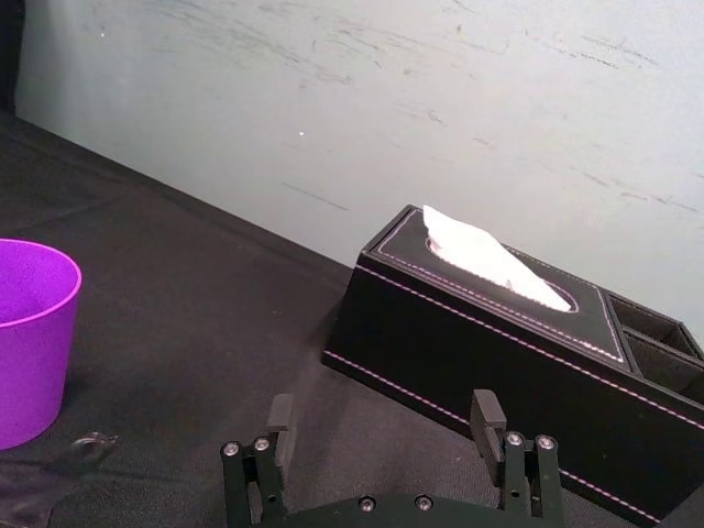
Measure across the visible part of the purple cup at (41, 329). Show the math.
Physical size ≈ 9.1 cm
Edge pixels: (41, 244), (41, 433)
Apparent size = 433 - 244 = 189 px
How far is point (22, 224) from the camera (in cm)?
34.2
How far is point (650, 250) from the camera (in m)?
0.58
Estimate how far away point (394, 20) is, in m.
0.58
